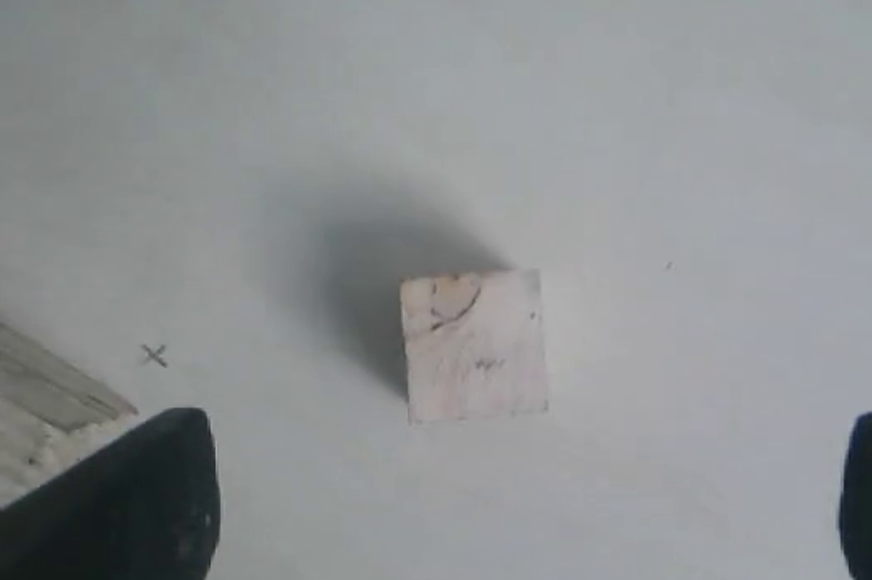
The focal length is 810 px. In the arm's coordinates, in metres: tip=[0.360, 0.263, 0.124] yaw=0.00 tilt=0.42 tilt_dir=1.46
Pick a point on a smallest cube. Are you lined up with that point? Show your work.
Smallest cube: at (476, 343)
Spot straight below the gripper: (499, 379)
Gap right in the picture ≈ -0.006 m
Gap up in the picture ≈ 0.010 m
Picture right, in the arm's axes = (cos(yaw), sin(yaw)) = (cos(0.00), sin(0.00)) = (1.000, 0.000)
Picture up, in the arm's axes = (-sin(yaw), cos(yaw)) = (0.000, 1.000)
Move = gap right * picture right + gap up * picture up = -0.006 * (1.000, 0.000) + 0.010 * (0.000, 1.000) = (-0.006, 0.010) m
Goal = tip + move = (0.360, 0.263) + (-0.006, 0.010) = (0.354, 0.273) m
Distance to move = sqrt((-0.006)^2 + 0.010^2) = 0.012 m
Lined up (within 0.02 m)? 0.012 < 0.02, so yes
